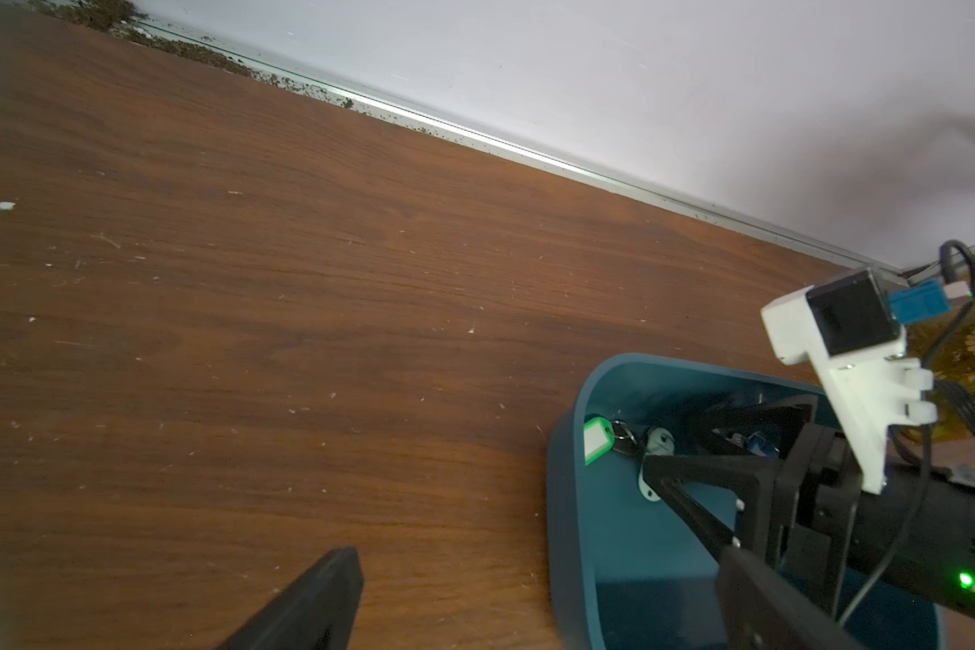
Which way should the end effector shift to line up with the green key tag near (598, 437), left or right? Pretty sure it's right.
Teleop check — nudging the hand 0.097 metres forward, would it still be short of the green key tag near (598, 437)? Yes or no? yes
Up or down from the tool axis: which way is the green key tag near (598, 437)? You'd move down.
